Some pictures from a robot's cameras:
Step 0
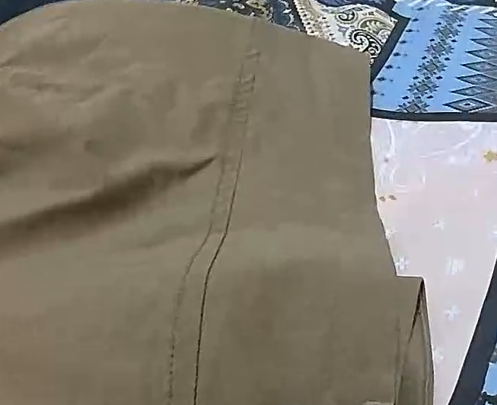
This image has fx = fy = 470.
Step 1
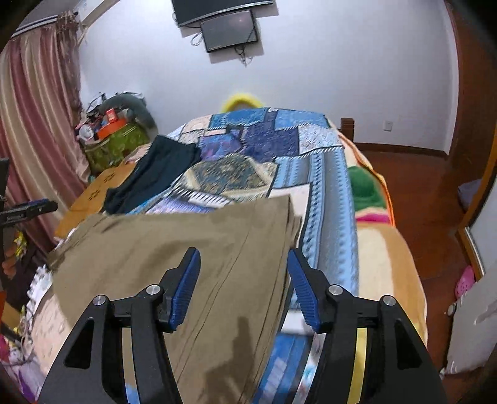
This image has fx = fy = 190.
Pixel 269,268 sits 9.3 in from the camera.
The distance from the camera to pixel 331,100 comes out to 47.6 in.
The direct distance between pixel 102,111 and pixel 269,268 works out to 79.5 in.
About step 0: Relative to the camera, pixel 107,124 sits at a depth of 7.3 in.
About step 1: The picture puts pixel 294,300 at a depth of 7.9 in.
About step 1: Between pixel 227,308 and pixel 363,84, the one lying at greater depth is pixel 363,84.
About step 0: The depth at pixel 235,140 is 7.8 in.
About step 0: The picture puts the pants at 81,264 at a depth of 5.9 in.
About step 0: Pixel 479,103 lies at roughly 8.2 in from the camera.
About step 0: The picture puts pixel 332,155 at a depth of 8.0 in.
